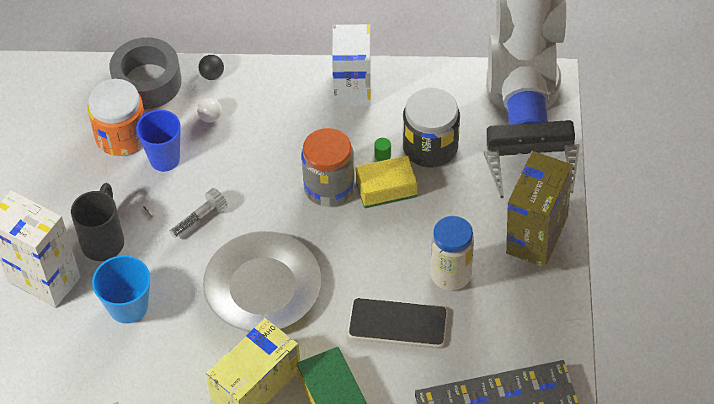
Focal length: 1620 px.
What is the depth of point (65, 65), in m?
2.72
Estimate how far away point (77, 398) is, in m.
2.37
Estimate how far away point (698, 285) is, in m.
3.18
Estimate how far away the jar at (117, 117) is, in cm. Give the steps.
True size ≈ 12.2 cm
Edge pixels: (108, 80), (126, 154)
Apparent size = √((126 − 108)² + (154 − 80)²) = 76 px
Depth = focal length × true size ÷ apparent size = 1620 × 12.2 ÷ 76 = 260.1 cm
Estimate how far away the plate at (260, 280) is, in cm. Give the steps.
True size ≈ 17.8 cm
Edge pixels: (203, 285), (320, 275)
Apparent size = √((320 − 203)² + (285 − 275)²) = 117 px
Depth = focal length × true size ÷ apparent size = 1620 × 17.8 ÷ 117 = 246.5 cm
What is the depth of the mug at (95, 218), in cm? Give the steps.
True size ≈ 10.8 cm
Edge pixels: (89, 192), (105, 260)
Apparent size = √((105 − 89)² + (260 − 192)²) = 70 px
Depth = focal length × true size ÷ apparent size = 1620 × 10.8 ÷ 70 = 249.9 cm
